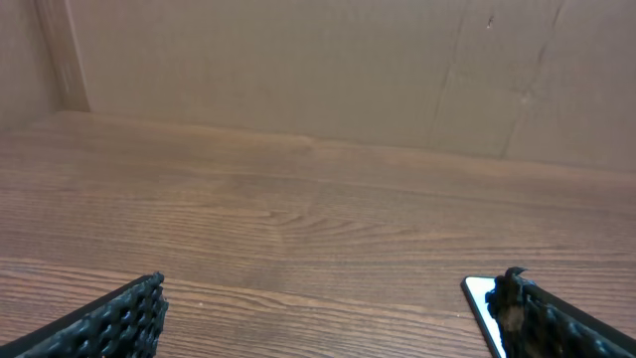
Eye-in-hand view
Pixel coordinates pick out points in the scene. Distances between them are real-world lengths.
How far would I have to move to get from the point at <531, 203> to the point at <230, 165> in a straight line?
Best guess: 45.8 cm.
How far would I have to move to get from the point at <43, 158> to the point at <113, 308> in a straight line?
Best guess: 54.5 cm.
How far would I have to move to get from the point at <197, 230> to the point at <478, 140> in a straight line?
Best guess: 51.6 cm.
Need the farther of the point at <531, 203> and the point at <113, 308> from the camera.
The point at <531, 203> is further away.
